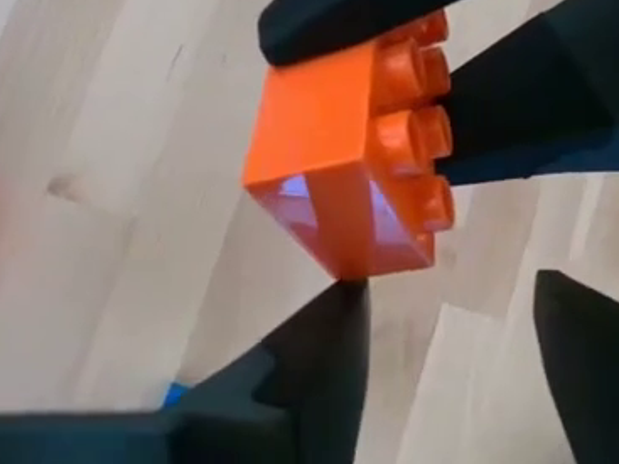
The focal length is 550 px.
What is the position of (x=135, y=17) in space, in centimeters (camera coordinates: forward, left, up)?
(32.0, 9.6, 12.1)

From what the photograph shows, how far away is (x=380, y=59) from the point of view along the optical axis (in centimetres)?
8.3

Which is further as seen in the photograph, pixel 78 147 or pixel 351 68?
pixel 78 147

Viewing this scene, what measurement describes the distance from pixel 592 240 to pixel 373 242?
0.337 meters

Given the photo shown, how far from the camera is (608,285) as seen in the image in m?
0.368

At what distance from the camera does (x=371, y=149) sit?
7.6 centimetres

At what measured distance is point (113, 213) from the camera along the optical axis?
317 millimetres

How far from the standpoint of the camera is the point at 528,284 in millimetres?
358

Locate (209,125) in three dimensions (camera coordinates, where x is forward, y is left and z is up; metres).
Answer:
(0.325, 0.056, 0.062)

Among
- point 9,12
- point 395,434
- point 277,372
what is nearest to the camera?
point 277,372

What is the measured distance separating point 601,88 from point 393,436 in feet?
0.942

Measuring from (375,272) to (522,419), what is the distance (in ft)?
1.029

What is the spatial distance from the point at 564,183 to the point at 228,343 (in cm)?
24.7

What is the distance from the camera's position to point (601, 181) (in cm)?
36.8

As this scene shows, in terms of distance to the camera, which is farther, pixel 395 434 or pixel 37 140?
pixel 395 434

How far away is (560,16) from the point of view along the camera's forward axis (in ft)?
0.373

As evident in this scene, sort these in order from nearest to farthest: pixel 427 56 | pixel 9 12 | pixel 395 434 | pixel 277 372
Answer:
pixel 277 372
pixel 427 56
pixel 9 12
pixel 395 434

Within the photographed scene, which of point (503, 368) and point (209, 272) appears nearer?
point (209, 272)

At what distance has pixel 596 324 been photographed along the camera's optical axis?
0.252ft

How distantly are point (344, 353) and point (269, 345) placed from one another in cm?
1.4

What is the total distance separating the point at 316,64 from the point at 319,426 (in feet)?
0.175

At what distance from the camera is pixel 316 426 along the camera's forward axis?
7.1cm

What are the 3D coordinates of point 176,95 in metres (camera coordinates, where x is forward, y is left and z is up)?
(0.322, 0.074, 0.078)
